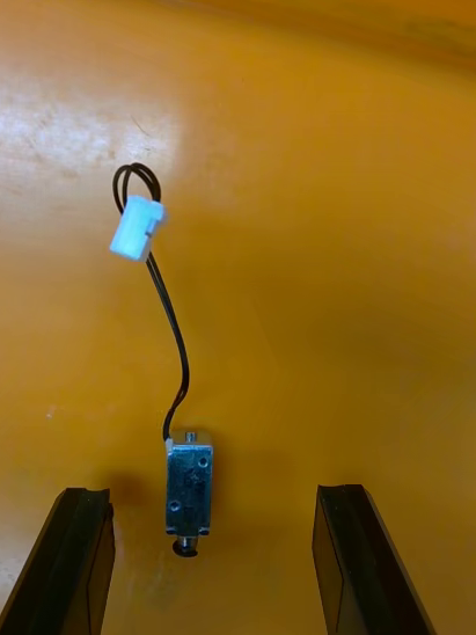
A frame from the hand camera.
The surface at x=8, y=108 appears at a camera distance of 3.9 inches.
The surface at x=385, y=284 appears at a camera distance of 4.3 inches.
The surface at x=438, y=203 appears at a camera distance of 4.2 inches.
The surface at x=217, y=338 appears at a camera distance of 4.3 inches.
